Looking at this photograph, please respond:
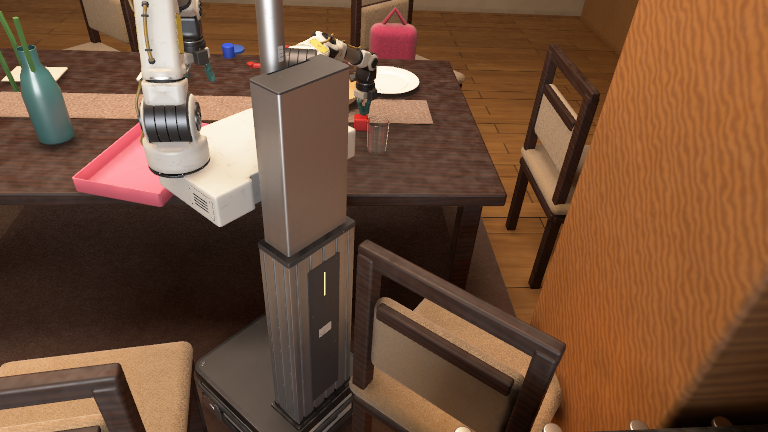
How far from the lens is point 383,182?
69.00 inches

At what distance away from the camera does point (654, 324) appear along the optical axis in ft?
3.49

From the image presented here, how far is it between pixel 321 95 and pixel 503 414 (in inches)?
30.38

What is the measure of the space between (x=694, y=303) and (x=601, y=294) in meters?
0.33

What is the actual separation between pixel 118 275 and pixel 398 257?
5.559 feet

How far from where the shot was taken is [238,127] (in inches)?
51.95

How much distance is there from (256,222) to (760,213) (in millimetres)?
2242

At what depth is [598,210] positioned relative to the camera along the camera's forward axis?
4.220ft

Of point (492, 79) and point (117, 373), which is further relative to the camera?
point (492, 79)

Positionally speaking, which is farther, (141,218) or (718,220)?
(141,218)

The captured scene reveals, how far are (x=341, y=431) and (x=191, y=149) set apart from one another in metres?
1.16

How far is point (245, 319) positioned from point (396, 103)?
1066 mm

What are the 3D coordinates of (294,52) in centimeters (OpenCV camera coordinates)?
(-21.5, -39.3, 130.8)

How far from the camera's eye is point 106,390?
899 mm

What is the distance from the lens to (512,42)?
5.02m

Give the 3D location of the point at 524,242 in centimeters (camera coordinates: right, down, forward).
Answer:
(70.9, 13.4, 275.1)

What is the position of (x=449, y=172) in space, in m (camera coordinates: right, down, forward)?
(0.219, -0.146, 1.823)

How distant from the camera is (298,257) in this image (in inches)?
48.69

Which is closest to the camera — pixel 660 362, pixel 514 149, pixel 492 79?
pixel 660 362

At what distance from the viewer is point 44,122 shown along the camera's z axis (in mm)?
1728

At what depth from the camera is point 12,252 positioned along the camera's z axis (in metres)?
2.44

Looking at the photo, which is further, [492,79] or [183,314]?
[492,79]

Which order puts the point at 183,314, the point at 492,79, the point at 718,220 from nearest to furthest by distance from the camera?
the point at 718,220
the point at 183,314
the point at 492,79
